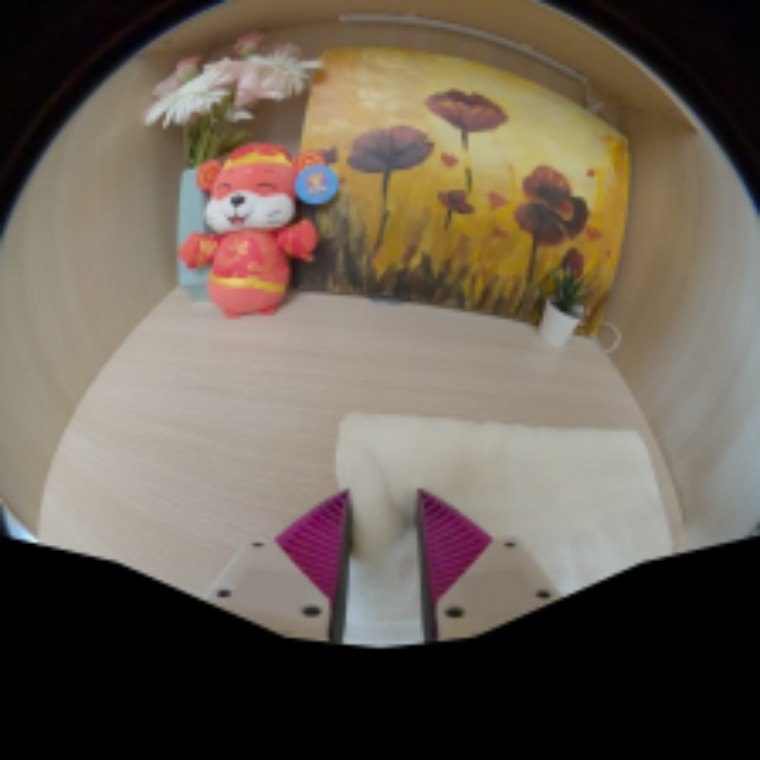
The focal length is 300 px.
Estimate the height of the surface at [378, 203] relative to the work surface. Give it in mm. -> 133 mm
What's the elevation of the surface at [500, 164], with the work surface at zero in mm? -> 217 mm
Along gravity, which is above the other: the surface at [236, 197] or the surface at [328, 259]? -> The surface at [236, 197]
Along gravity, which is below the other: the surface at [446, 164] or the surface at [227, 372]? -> The surface at [227, 372]
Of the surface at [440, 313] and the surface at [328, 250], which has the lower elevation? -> The surface at [440, 313]
